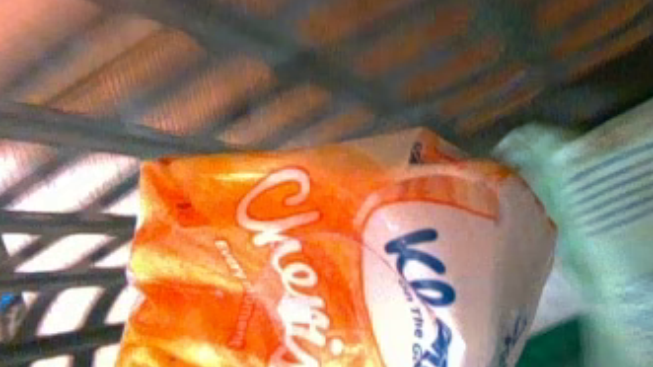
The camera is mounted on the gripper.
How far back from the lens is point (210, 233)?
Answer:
around 11cm
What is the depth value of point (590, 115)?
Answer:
around 19cm
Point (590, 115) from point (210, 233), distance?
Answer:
around 13cm
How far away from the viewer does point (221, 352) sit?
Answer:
around 11cm
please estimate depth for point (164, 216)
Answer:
around 11cm
